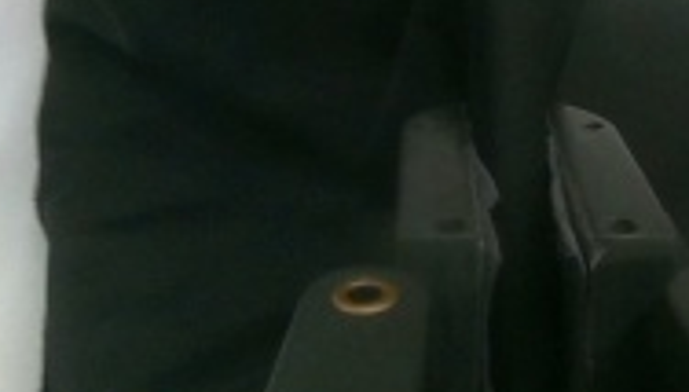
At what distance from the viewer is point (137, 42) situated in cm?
15.4

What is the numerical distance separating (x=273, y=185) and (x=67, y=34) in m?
0.05

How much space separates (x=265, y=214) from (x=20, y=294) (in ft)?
0.14

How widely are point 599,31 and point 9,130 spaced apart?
14.8cm

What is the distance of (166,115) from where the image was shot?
0.16 meters

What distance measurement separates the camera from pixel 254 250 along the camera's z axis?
15.1 cm

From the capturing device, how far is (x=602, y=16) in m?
0.21

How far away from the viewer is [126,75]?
161 millimetres

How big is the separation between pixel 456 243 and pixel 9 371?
0.316 ft

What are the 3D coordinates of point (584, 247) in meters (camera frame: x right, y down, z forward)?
(0.024, 0.005, 0.077)

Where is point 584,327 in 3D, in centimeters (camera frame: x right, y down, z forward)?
(2.3, 1.3, 7.7)

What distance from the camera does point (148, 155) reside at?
0.15 metres

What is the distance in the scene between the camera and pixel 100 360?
12.9 centimetres

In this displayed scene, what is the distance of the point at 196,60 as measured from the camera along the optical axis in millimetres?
153

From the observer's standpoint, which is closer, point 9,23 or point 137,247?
point 137,247

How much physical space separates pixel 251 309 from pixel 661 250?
85 mm

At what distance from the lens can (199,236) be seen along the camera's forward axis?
0.15 m

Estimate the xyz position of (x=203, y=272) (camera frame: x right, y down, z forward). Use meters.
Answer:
(-0.024, 0.013, 0.145)
